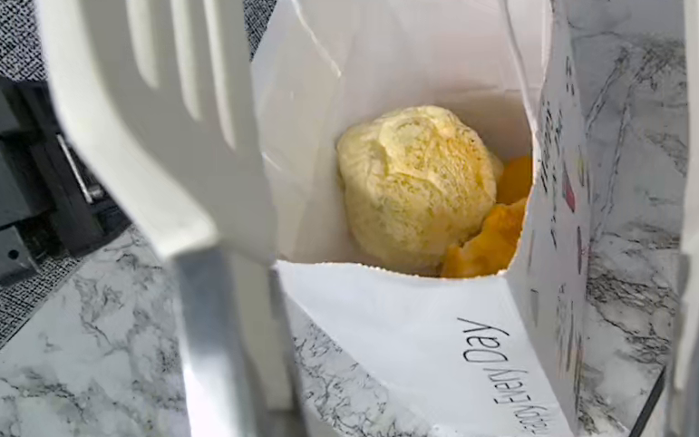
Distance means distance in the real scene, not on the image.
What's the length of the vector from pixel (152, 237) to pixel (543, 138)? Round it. about 0.21 m
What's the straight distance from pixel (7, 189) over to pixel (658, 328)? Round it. about 0.40 m
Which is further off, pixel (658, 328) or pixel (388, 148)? pixel (658, 328)
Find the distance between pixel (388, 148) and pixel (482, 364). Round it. about 0.12 m
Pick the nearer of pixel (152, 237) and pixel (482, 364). pixel (152, 237)
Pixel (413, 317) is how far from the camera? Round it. about 0.25 m
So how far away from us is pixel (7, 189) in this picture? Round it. about 0.25 m
